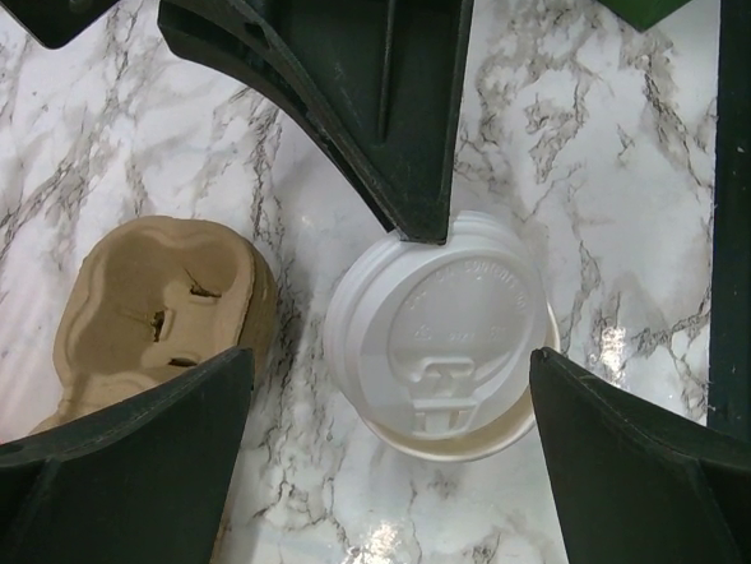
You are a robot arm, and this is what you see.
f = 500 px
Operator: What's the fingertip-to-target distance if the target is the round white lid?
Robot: The gap is 30 millimetres.
